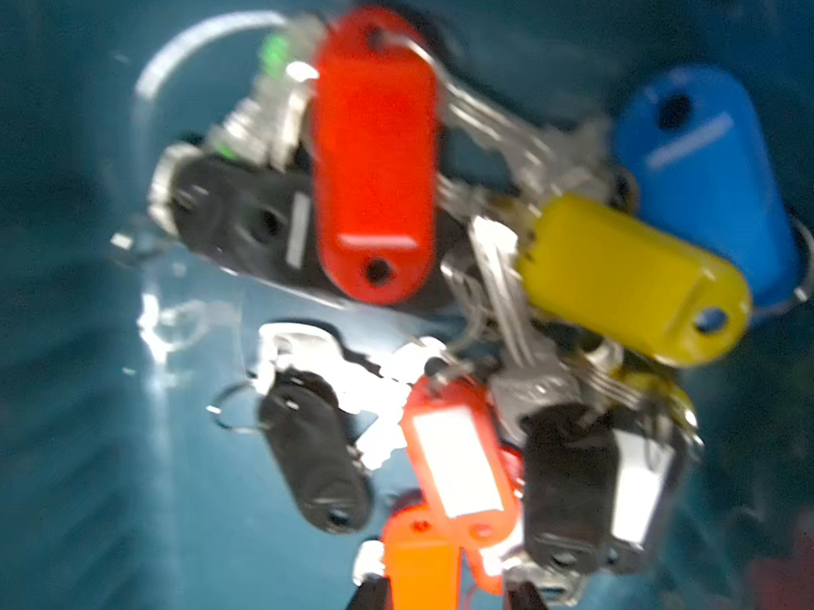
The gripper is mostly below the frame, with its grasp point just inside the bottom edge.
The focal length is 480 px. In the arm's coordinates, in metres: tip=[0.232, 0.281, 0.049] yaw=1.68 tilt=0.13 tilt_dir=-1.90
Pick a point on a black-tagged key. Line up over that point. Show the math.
Black-tagged key: at (303, 426)
Spot straight below the gripper: (474, 522)
Gap right in the image ≈ -0.042 m
Gap up in the image ≈ 0.020 m
Image right, in the arm's axes = (cos(yaw), sin(yaw)) = (cos(1.68), sin(1.68)) = (-0.109, 0.994)
Image up, in the arm's axes = (-sin(yaw), cos(yaw)) = (-0.994, -0.109)
Move = gap right × image right + gap up × image up = -0.042 × (-0.109, 0.994) + 0.020 × (-0.994, -0.109) = (-0.015, -0.044) m
Goal = tip + move = (0.232, 0.281) + (-0.015, -0.044) = (0.217, 0.237) m
Length of the move = √((-0.015)² + (-0.044)²) = 0.046 m
Lined up already (within 0.02 m)? 0.046 ≥ 0.02, so no
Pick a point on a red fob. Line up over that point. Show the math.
Red fob: at (374, 124)
Spot straight below the gripper: (474, 522)
Gap right in the image ≈ -0.018 m
Gap up in the image ≈ 0.082 m
Image right, in the arm's axes = (cos(yaw), sin(yaw)) = (cos(1.68), sin(1.68)) = (-0.109, 0.994)
Image up, in the arm's axes = (-sin(yaw), cos(yaw)) = (-0.994, -0.109)
Move = gap right × image right + gap up × image up = -0.018 × (-0.109, 0.994) + 0.082 × (-0.994, -0.109) = (-0.080, -0.027) m
Goal = tip + move = (0.232, 0.281) + (-0.080, -0.027) = (0.152, 0.254) m
Length of the move = √((-0.080)² + (-0.027)²) = 0.084 m
Lined up already (within 0.02 m)? 0.084 ≥ 0.02, so no
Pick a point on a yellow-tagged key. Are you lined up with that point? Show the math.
Yellow-tagged key: at (611, 275)
Spot straight below the gripper: (474, 522)
Gap right in the image ≈ 0.024 m
Gap up in the image ≈ 0.059 m
Image right, in the arm's axes = (cos(yaw), sin(yaw)) = (cos(1.68), sin(1.68)) = (-0.109, 0.994)
Image up, in the arm's axes = (-sin(yaw), cos(yaw)) = (-0.994, -0.109)
Move = gap right × image right + gap up × image up = 0.024 × (-0.109, 0.994) + 0.059 × (-0.994, -0.109) = (-0.061, 0.017) m
Goal = tip + move = (0.232, 0.281) + (-0.061, 0.017) = (0.171, 0.298) m
Length of the move = √((-0.061)² + 0.017²) = 0.063 m
Lined up (within 0.02 m)? 0.063 ≥ 0.02, so no
